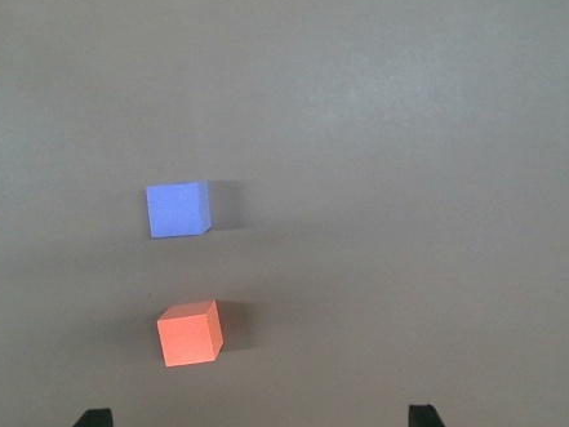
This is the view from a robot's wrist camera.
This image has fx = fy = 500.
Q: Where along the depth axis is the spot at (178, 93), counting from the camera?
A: 62.4 centimetres
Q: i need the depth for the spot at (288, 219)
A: 63.9 centimetres
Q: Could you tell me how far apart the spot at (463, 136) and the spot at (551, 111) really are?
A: 10.9 centimetres
